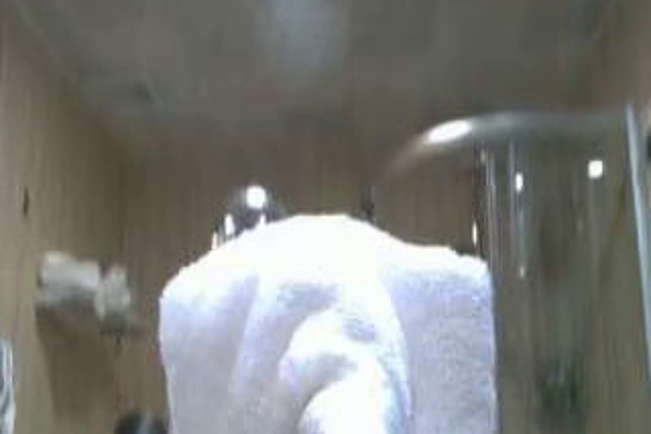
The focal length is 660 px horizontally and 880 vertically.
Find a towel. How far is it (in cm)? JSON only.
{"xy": [330, 345], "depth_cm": 20.9}
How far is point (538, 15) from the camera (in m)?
2.24
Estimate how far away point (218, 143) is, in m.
2.93
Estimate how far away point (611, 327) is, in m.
2.10
